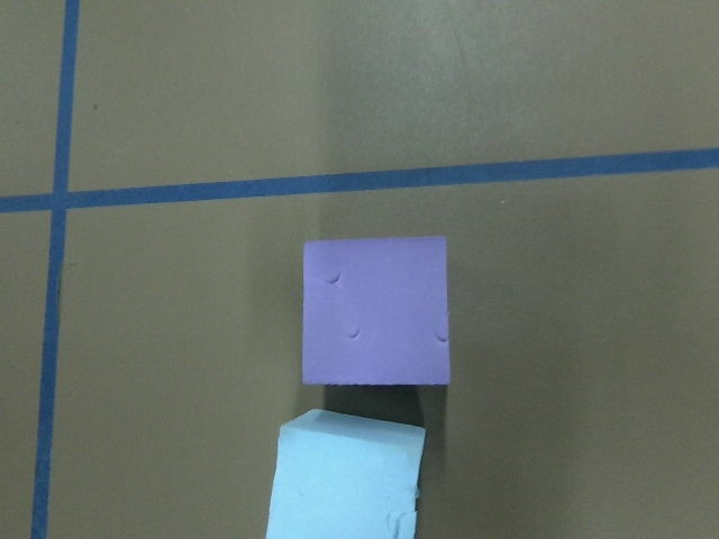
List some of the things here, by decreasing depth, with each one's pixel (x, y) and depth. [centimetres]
- purple cube: [375, 311], 21.4 cm
- light blue cube: [338, 476], 20.4 cm

